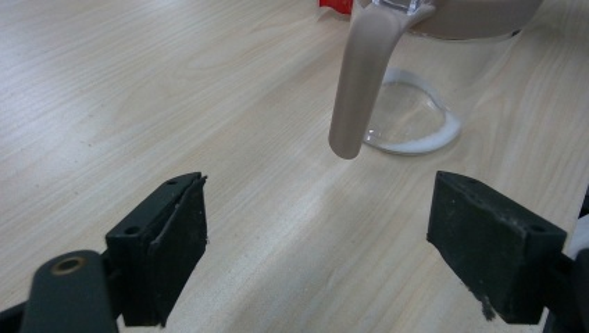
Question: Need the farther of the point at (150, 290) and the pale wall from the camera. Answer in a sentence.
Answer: I'd need a view that shows the pale wall, and this one doesn't.

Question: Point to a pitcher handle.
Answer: (354, 82)

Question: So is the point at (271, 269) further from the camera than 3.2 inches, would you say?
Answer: yes

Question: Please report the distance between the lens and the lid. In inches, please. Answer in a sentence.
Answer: The depth is 7.0 inches.

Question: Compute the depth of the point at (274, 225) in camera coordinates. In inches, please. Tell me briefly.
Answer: Close to 6.2 inches.

